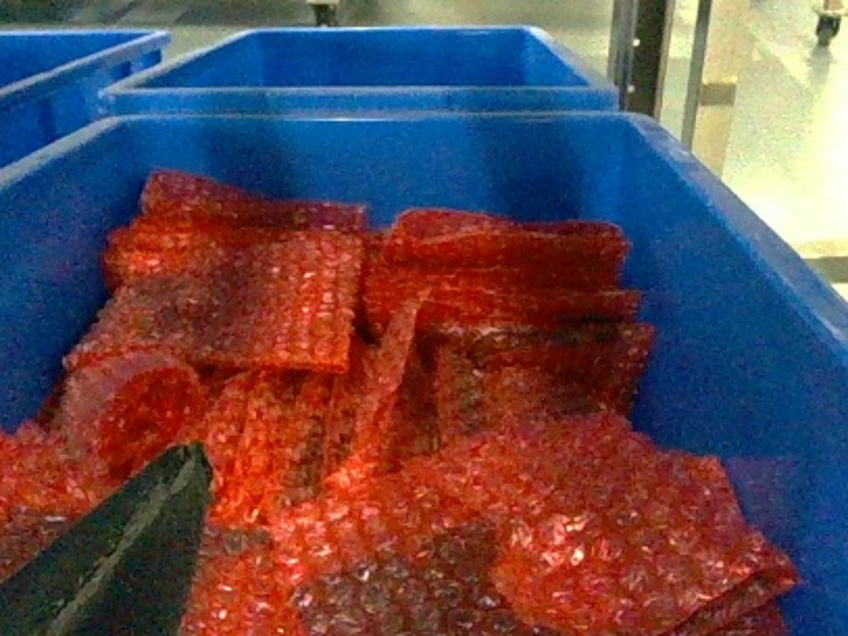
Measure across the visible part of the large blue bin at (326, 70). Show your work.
Actual size ≈ 34.5 cm
Edge pixels: (146, 72), (586, 68)
Size in pixels = sqrt((586 - 146)^2 + (72 - 68)^2) = 440 px
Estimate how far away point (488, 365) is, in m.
0.43
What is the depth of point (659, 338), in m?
0.43
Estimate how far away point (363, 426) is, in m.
0.33
